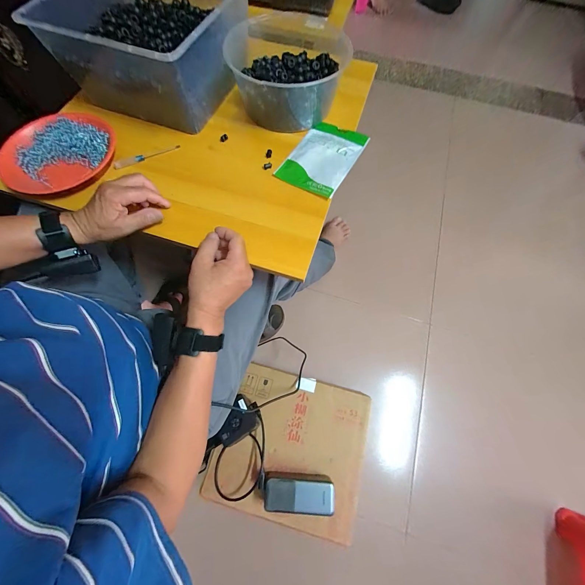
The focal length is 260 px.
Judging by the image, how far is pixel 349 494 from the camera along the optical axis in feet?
1.73

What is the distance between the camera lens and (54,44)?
1.454ft

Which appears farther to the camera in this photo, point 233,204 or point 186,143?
point 186,143

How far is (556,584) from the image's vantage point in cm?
62.7

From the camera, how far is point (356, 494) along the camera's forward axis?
1.721 feet

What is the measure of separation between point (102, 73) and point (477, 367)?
1573 mm

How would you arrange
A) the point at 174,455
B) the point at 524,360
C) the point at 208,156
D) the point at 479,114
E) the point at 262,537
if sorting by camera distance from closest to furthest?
the point at 174,455 < the point at 208,156 < the point at 262,537 < the point at 524,360 < the point at 479,114

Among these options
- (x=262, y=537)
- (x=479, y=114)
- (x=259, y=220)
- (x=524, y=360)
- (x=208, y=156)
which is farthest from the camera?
(x=479, y=114)

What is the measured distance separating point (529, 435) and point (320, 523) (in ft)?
3.03

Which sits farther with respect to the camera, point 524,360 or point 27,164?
point 524,360

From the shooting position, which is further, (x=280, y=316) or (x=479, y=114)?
(x=479, y=114)

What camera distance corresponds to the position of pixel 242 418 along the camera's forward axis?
1.751 feet

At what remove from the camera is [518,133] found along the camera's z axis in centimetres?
125.1

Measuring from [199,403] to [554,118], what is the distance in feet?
6.12

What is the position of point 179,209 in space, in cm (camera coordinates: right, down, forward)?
(-19.6, -14.5, 45.2)

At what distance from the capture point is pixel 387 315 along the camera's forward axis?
4.479 feet

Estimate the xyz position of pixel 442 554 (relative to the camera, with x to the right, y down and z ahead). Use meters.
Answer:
(0.460, 0.802, 0.794)

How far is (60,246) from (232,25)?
0.51 metres

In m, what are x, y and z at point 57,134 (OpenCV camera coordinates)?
(-0.429, -0.289, 0.473)

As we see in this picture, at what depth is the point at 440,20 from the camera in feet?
5.35

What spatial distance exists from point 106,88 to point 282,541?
1.28 metres

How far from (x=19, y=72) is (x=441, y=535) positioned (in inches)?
65.26

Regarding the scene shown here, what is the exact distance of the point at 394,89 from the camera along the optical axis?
1236 mm
